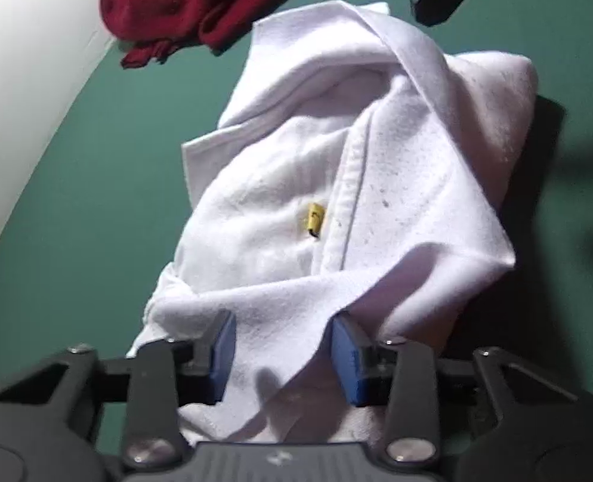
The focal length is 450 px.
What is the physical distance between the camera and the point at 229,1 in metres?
0.406

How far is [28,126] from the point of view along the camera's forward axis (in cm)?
56.1

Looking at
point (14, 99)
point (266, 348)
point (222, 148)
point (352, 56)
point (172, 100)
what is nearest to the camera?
point (266, 348)

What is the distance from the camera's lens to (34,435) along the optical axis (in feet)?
0.191

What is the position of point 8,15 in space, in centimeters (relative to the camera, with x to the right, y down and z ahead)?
(-41.7, -32.1, 48.2)

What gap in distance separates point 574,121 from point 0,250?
67.1cm

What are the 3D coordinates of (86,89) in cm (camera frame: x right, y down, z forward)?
(-31.6, -22.5, 58.8)

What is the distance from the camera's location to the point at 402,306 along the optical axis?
0.519ft

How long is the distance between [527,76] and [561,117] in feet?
0.114

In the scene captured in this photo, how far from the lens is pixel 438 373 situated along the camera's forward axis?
9.4cm

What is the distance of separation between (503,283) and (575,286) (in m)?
0.036

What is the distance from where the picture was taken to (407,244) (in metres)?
0.167

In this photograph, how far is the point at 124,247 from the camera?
0.362 metres

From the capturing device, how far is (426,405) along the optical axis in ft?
0.252

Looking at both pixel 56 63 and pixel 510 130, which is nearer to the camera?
pixel 510 130

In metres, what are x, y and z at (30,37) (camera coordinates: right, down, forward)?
(-0.394, -0.295, 0.520)

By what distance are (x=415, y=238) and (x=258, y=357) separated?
0.248 feet

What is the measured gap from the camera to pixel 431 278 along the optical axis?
6.15 inches

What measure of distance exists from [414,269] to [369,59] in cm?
9.9

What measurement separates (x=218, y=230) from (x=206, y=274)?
0.023 metres

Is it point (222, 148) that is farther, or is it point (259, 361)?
point (222, 148)

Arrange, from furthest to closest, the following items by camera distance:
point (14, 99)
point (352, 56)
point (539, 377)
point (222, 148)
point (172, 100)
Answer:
point (14, 99)
point (172, 100)
point (222, 148)
point (352, 56)
point (539, 377)

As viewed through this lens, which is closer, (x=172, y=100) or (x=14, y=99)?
(x=172, y=100)
